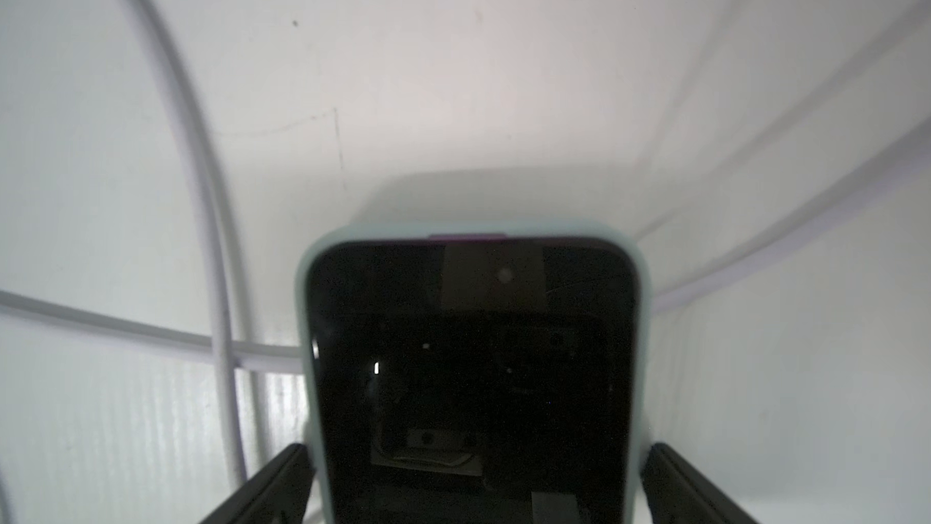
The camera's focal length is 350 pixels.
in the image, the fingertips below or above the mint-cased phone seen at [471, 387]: Below.
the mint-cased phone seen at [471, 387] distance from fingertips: 1.1 in.
